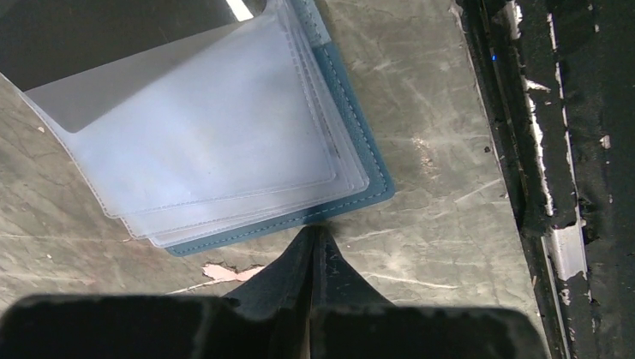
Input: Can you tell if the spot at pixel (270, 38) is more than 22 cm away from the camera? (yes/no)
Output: No
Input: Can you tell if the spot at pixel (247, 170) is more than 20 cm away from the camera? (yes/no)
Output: No
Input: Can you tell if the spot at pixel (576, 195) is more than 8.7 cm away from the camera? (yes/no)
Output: Yes
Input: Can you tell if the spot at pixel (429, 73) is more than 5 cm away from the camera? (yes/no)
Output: Yes
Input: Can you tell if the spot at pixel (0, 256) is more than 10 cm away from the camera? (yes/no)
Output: Yes
